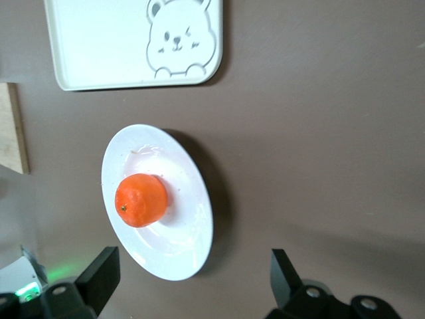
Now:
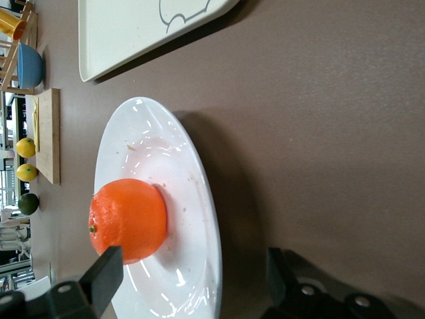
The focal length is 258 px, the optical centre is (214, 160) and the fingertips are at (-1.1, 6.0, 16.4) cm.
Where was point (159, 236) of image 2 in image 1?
[164, 207]
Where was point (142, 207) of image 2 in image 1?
[154, 191]
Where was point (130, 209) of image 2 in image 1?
[148, 193]
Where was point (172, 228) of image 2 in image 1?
[171, 201]
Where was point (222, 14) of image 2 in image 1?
[201, 82]
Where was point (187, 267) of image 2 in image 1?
[183, 222]
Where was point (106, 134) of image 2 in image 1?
[112, 143]
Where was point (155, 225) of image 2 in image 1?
[162, 201]
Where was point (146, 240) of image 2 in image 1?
[158, 210]
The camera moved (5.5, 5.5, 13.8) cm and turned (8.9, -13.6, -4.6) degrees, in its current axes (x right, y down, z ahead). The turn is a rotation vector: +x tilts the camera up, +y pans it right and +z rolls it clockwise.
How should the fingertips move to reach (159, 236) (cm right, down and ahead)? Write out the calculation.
Match in image 1: (164, 207)
Lens distortion: small
With the camera's turn undone = (164, 207) rotated by (-8.9, 13.6, 4.6) degrees = (220, 247)
Shift in x = 220 − 159 = 61 px
Pixels from centre = 220 − 214 = 6 px
Depth = (focal length × move right − pixels from centre × move ahead) ÷ shift = (258 × 5.5 − 6 × 13.8) ÷ 61 = (1419 − 82.8) ÷ 61 = 1336.2 ÷ 61 = 21.9 cm
Right of the camera = (x − centre x) × depth ÷ focal length = (159 − 214) × 21.9 ÷ 258 = -4.7 cm
Down from the camera = (y − centre y) × depth ÷ focal length = (236 − 160) × 21.9 ÷ 258 = 6.5 cm
Offset = (right, down, depth) − fingertips = (-4.7, 6.5, 21.9) − (-1.1, 6.0, 16.4) = (-3.6, 0.5, 5.5) cm
Between the fingers? no
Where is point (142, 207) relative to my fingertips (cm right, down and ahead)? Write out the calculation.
Match in image 1: (154, 191)
Lens distortion: small
With the camera's turn undone = (154, 191) rotated by (-8.9, 13.6, 4.6) degrees = (212, 229)
Shift in x = 212 − 142 = 70 px
Pixels from centre = 212 − 214 = -2 px
Depth = (focal length × move right − pixels from centre × move ahead) ÷ shift = (258 × 5.5 − (-2) × 13.8) ÷ 70 = (1419 − (-27.6)) ÷ 70 = 1446.6 ÷ 70 = 20.7 cm
Right of the camera = (x − centre x) × depth ÷ focal length = (142 − 214) × 20.7 ÷ 258 = -5.8 cm
Down from the camera = (y − centre y) × depth ÷ focal length = (207 − 160) × 20.7 ÷ 258 = 3.8 cm
Offset = (right, down, depth) − fingertips = (-5.8, 3.8, 20.7) − (-1.1, 6.0, 16.4) = (-4.7, -2.2, 4.3) cm
Between the fingers? no
